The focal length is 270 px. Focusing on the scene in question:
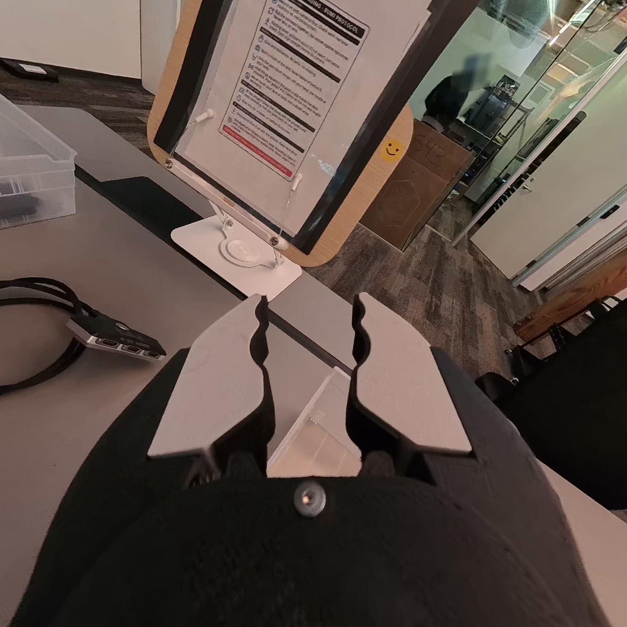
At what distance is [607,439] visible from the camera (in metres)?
0.636

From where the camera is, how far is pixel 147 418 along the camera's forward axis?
0.069m

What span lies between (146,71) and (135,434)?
3910mm

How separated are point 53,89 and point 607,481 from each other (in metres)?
3.693

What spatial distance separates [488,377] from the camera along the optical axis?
5.778 feet

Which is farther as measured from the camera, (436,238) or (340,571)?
(436,238)

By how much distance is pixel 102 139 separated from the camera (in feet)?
1.947

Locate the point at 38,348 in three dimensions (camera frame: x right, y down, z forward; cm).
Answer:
(-30.3, 3.9, 29.7)

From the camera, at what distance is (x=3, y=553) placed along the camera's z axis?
8.08 inches

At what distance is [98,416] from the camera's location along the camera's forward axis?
282mm

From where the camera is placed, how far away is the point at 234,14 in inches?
12.76

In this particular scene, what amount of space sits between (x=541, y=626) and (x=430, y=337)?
2.080m

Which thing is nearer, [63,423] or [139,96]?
[63,423]

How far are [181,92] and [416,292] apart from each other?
2205mm

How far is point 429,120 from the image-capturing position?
3.636 meters

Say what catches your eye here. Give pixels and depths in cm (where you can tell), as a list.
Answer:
- grey table (97, 268): 38.9 cm
- clear plastic bin (31, 171)
- document stand (267, 106): 34.3 cm
- HDMI switch (115, 338): 27.4 cm
- black chair (565, 390): 62.1 cm

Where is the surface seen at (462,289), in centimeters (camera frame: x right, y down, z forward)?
(154.4, -25.0, 276.4)

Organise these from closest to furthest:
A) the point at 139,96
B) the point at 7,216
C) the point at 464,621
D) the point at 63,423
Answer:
the point at 464,621
the point at 63,423
the point at 7,216
the point at 139,96
